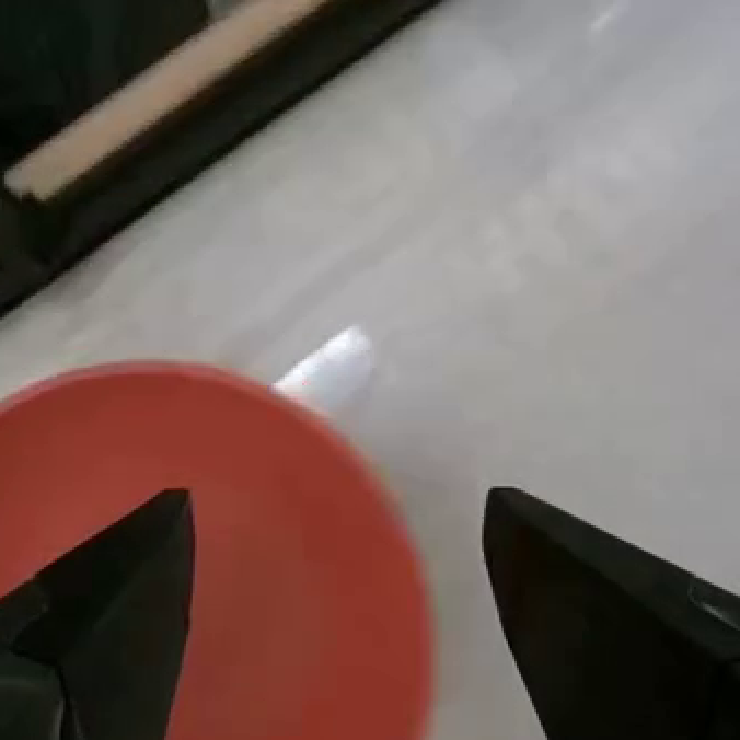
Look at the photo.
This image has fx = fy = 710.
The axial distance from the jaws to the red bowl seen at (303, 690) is 0.089 metres.
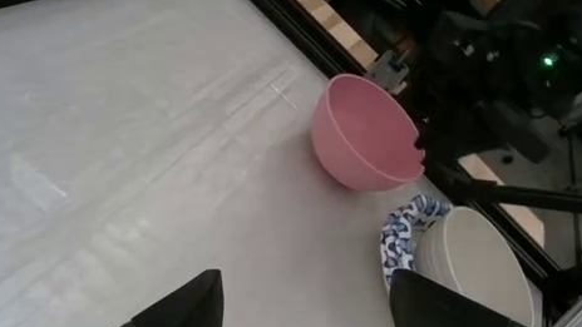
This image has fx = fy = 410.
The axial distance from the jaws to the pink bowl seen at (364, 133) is 0.430 metres.
